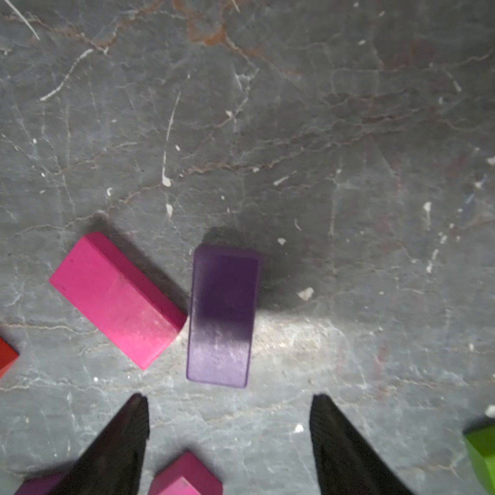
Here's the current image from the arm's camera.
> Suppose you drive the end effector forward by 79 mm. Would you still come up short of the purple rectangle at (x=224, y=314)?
No.
